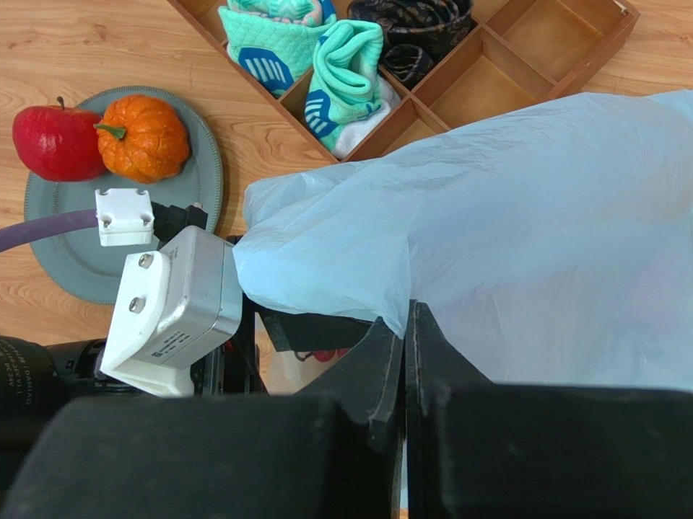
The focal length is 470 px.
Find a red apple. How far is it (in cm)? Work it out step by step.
Location: (53, 128)
Edges: (54, 106), (61, 181)
Size in pixels = sqrt((61 - 54)^2 + (181 - 106)^2) = 75 px
Actual size: about 6.7 cm
Distance from the camera = focal length * actual size / size in pixels = 470 * 6.7 / 75 = 42.0 cm
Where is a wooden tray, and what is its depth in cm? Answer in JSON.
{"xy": [541, 44], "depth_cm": 42.2}
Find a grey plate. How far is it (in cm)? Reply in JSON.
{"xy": [81, 264], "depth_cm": 46.6}
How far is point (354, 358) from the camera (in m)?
0.098
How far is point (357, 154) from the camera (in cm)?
40.6
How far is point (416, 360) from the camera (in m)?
0.096
